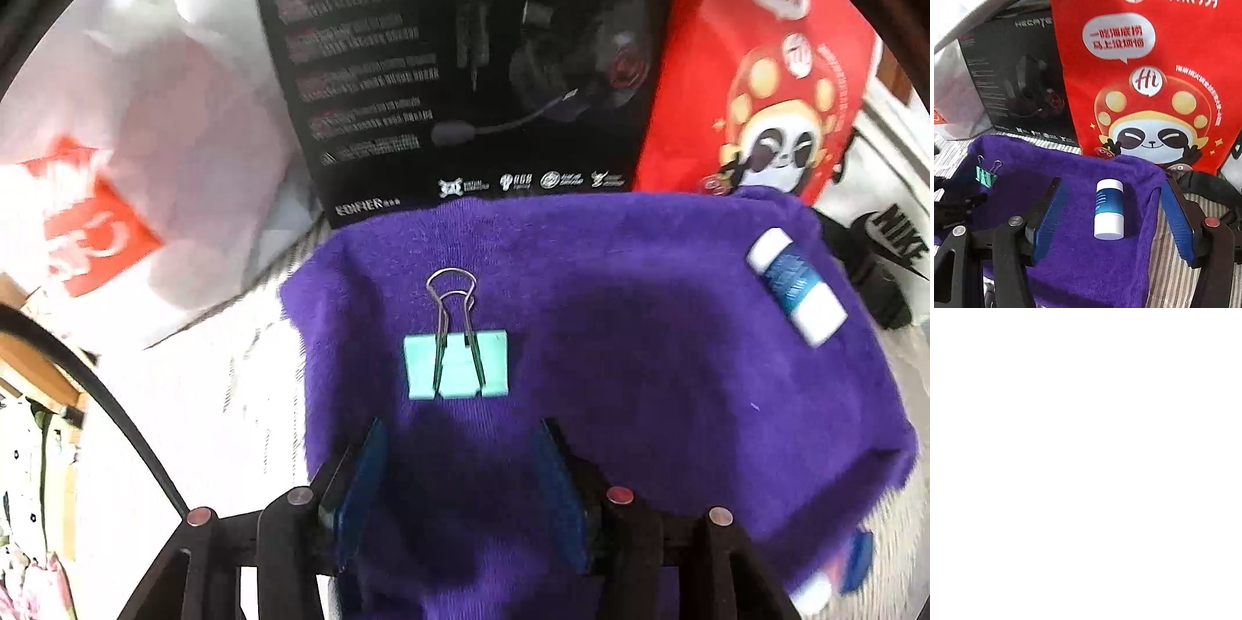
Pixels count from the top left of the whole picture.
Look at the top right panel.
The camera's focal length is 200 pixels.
A gripper closing on the bottle seen at <1109, 209> needs an opening of about 3.4 cm.
In camera coordinates, the bottle seen at <1109, 209> has a depth of 22.9 cm.
